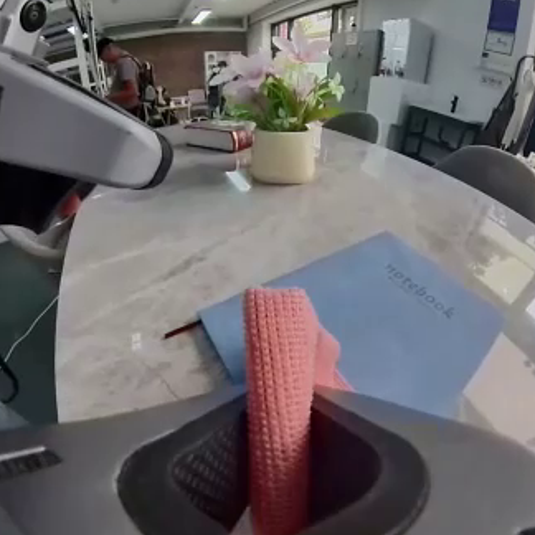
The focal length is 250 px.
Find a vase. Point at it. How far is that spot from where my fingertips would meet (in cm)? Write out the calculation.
Where the fingertips would meet: at (268, 377), depth ≈ 10.7 cm
Vase: at (281, 157), depth ≈ 35.2 cm
Forward = object depth - fingertip depth = 35.2 - 10.7 = 24.5 cm
Right of the fingertips ≈ 0.4 cm
Down from the fingertips ≈ -20.5 cm
Distance = √(forward² + right² + down²) = √(24.5² + 0.4² + (-20.5)²) = 31.9 cm
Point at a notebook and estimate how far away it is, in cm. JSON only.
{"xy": [413, 331], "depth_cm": 16.7}
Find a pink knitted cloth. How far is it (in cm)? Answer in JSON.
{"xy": [291, 357], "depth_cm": 7.6}
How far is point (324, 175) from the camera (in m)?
0.413
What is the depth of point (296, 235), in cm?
26.8
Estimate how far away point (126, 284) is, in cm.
20.2
